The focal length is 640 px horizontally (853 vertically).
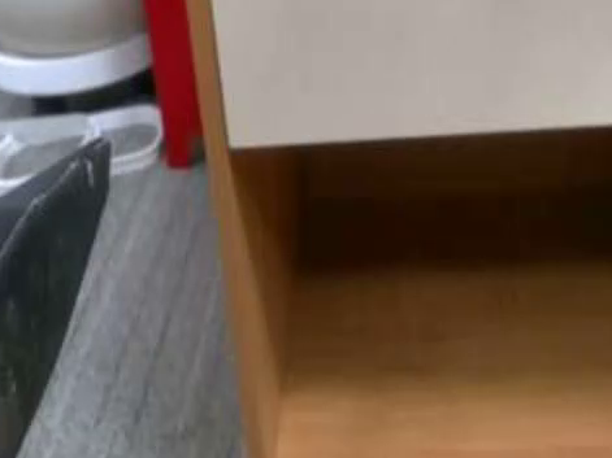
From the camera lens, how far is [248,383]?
407mm

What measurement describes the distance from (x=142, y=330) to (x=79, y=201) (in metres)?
0.60

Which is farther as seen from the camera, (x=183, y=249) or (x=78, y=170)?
(x=183, y=249)

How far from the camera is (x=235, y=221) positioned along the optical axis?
355 millimetres

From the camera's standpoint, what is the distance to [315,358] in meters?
0.53

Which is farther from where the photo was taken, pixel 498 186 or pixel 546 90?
pixel 498 186

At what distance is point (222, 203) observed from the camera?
34.8cm

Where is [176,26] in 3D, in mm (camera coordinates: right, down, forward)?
(-170, -199, 820)

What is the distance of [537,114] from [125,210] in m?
0.64

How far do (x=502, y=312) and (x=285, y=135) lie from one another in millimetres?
299

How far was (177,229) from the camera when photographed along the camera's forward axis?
0.81 metres

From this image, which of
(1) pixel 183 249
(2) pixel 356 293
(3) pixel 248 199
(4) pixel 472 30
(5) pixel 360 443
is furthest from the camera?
(1) pixel 183 249

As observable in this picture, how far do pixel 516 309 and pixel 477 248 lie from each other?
0.07 m

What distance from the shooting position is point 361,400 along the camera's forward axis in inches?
19.60

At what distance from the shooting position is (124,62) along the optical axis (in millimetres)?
991

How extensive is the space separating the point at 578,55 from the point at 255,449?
10.70 inches

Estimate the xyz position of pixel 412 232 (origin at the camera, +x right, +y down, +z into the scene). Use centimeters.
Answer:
(10.5, 0.2, 63.1)

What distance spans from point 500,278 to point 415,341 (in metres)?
0.10

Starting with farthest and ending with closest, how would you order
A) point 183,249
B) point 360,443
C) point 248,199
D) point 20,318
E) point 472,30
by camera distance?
1. point 183,249
2. point 360,443
3. point 248,199
4. point 472,30
5. point 20,318

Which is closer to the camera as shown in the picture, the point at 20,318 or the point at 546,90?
the point at 20,318

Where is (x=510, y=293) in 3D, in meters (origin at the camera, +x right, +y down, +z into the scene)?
(0.179, 0.042, 0.563)

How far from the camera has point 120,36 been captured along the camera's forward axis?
97.5cm

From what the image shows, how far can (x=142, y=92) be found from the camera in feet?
3.46
